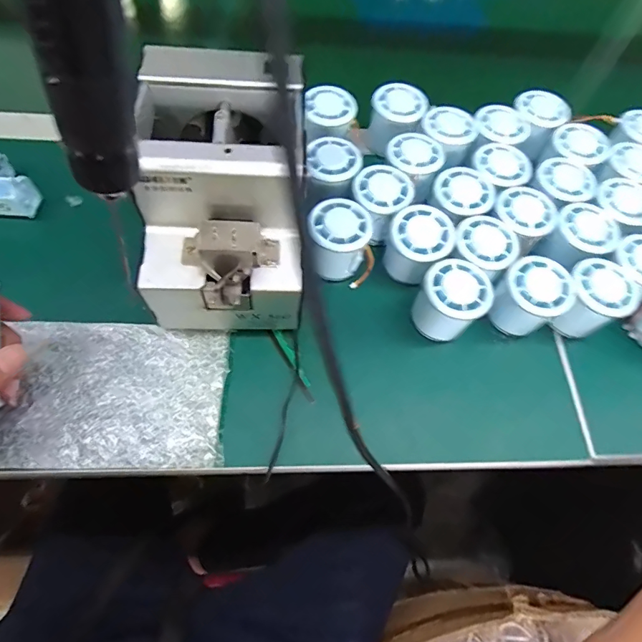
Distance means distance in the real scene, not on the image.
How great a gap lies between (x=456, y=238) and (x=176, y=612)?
1.577 ft

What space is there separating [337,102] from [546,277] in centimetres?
27.7

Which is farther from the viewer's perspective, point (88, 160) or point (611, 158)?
point (611, 158)

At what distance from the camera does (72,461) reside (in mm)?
334

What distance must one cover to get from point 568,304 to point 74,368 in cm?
42.2

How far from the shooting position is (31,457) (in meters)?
0.331

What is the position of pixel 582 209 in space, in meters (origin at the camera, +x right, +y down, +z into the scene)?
(0.253, -0.108, 0.418)

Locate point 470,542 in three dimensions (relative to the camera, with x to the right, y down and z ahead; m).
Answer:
(0.329, 0.486, 0.951)

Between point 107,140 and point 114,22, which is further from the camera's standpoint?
point 107,140

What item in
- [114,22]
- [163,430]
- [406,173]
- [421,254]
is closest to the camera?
[114,22]

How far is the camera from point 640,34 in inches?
36.72

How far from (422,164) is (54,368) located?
0.383 metres

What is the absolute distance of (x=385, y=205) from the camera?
0.404 m

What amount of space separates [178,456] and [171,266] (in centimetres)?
14.9

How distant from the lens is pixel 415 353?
0.425 metres

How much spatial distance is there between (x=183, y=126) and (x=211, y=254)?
122 millimetres

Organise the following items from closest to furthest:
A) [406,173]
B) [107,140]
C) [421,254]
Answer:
[107,140], [421,254], [406,173]

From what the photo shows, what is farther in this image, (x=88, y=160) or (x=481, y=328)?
(x=481, y=328)

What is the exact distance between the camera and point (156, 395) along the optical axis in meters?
0.359

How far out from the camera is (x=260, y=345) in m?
0.387

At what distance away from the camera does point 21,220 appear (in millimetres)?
438

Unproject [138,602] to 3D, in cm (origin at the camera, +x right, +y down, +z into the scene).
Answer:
(-19.8, 30.6, 46.9)

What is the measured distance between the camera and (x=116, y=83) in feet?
0.587
